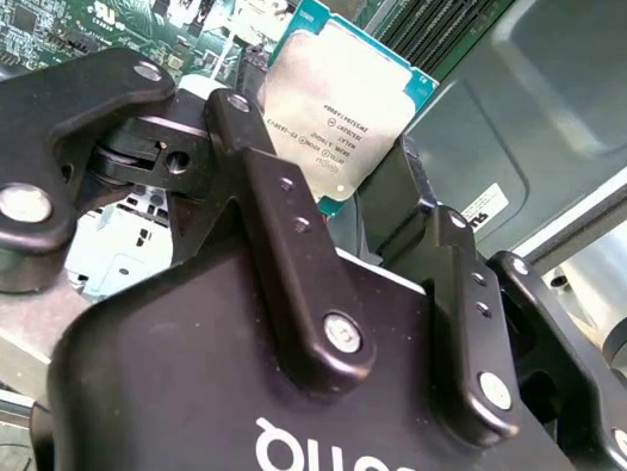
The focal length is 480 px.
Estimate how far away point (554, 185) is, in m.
0.183
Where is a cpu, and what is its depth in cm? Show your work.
Location: (349, 99)
Endpoints: (268, 70), (388, 152)
Size in the image = sqrt((388 - 268)^2 + (152 - 70)^2) = 145 px
Real size ≈ 4.1 cm
Distance = focal length * real size / size in the image = 480 * 4.1 / 145 = 13.6 cm
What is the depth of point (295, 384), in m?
0.061
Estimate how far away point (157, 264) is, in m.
0.281
